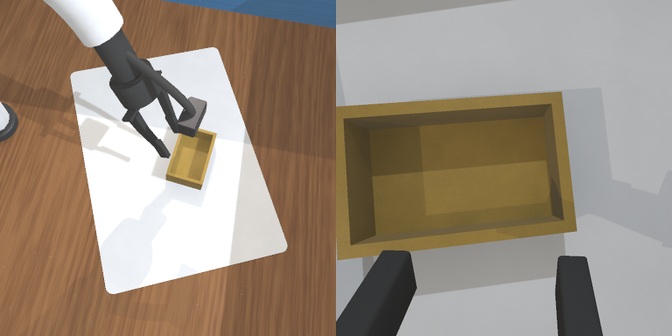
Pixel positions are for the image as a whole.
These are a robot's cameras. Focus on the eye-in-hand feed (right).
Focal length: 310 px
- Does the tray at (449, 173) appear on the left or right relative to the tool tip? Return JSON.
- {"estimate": "left"}
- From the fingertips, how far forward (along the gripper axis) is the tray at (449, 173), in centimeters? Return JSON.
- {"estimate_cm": 8.4}
